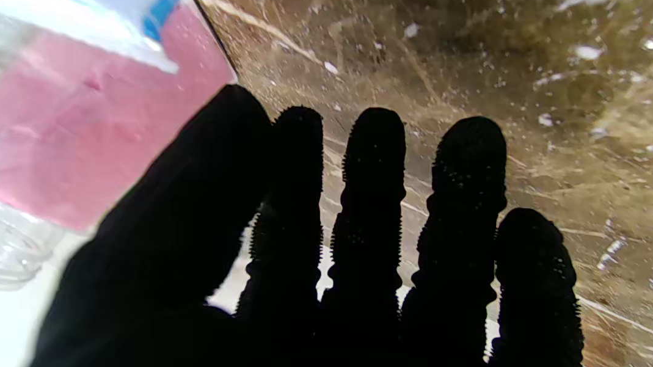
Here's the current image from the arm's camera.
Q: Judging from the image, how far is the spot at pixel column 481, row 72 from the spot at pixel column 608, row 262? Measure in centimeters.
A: 13
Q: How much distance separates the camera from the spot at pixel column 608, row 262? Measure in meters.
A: 0.16
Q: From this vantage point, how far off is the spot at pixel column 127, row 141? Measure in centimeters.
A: 14
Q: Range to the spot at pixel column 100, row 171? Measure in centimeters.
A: 14
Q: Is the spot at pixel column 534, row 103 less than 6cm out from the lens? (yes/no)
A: no
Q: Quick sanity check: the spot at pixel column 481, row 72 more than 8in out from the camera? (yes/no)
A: no
